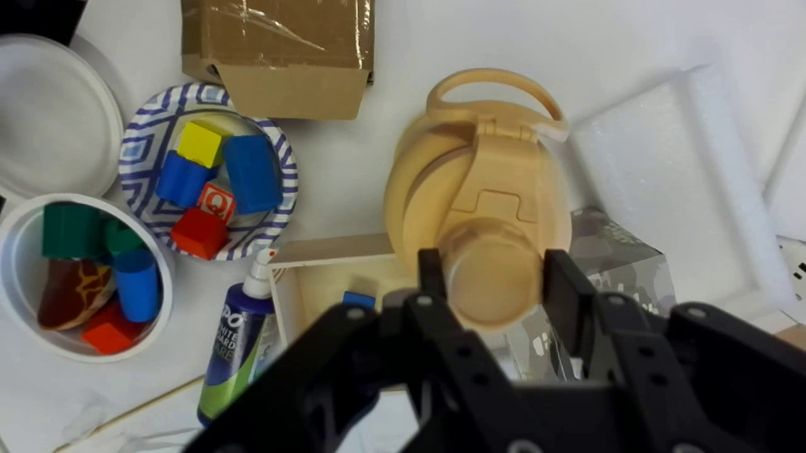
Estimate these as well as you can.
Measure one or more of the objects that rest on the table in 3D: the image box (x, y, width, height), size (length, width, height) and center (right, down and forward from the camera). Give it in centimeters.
1. patterned paper plate: [119, 82, 179, 178], [14.4, 13.6, 3.4], [-15.9, -4.4, 39.4] cm

